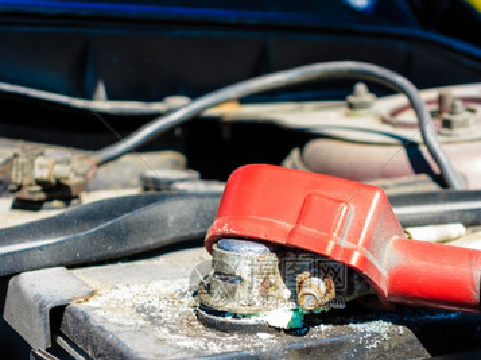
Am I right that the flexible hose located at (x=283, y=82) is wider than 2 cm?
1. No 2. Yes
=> 1
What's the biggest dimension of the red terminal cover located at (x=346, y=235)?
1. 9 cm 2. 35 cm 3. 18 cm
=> 1
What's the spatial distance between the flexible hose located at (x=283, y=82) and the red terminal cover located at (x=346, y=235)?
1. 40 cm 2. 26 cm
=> 2
